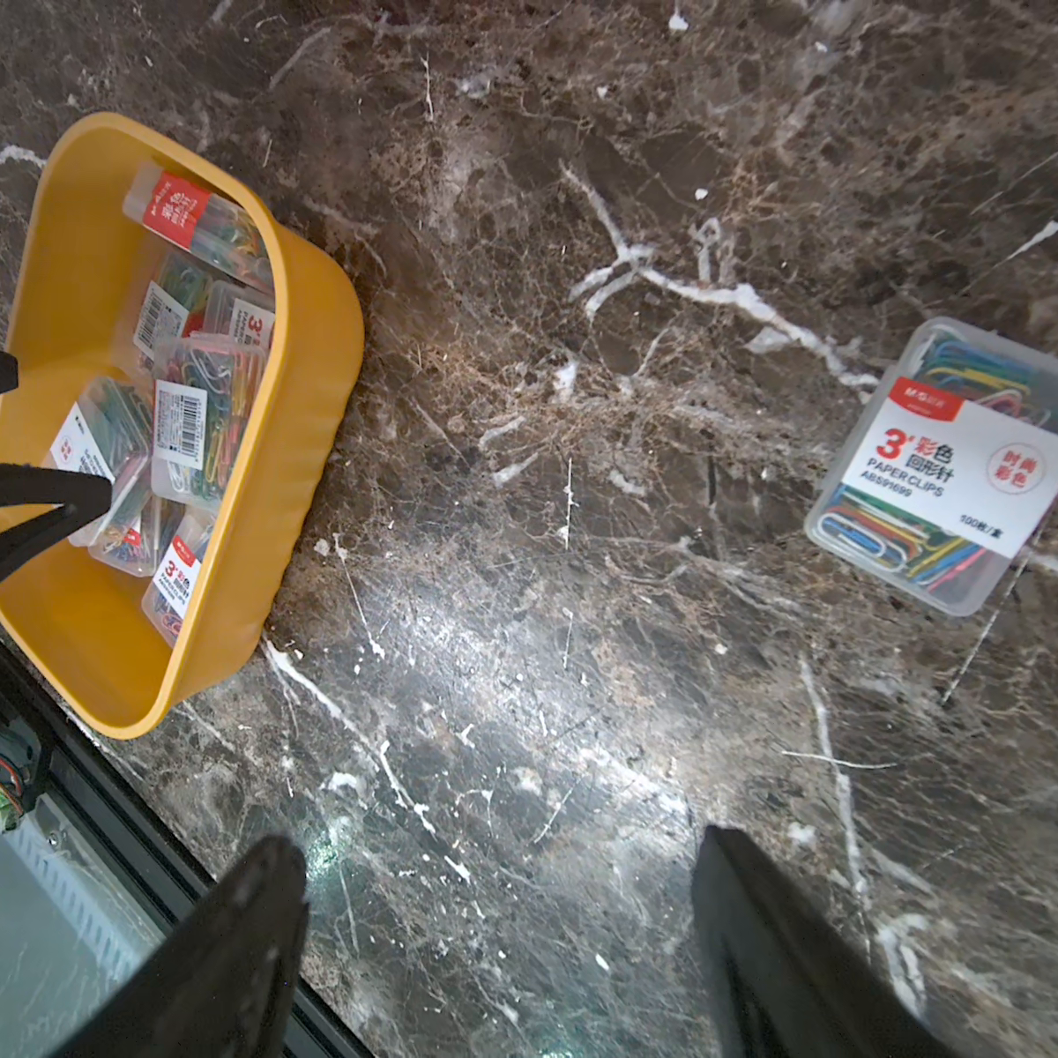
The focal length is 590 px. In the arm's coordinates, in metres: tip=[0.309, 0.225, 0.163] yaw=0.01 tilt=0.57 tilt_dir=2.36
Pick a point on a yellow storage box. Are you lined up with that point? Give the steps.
Yellow storage box: at (64, 604)
Where the gripper would land: (661, 638)
Error right in the picture ≈ -0.315 m
Error up in the picture ≈ -0.009 m, ignoring height (the point only appears above the landing spot because of the viewpoint)
Picture right, in the arm's axes = (cos(yaw), sin(yaw)) = (cos(0.01), sin(0.01)) = (1.000, 0.010)
Picture up, in the arm's axes = (-sin(yaw), cos(yaw)) = (-0.010, 1.000)
Move = error right × picture right + error up × picture up = -0.315 × (1.000, 0.010) + (-0.009) × (-0.010, 1.000) = (-0.315, -0.012) m
Goal = tip + move = (0.309, 0.225) + (-0.315, -0.012) = (-0.006, 0.213) m
Distance to move = √((-0.315)² + (-0.012)²) = 0.315 m
Lined up (within 0.02 m)? 0.315 ≥ 0.02, so no
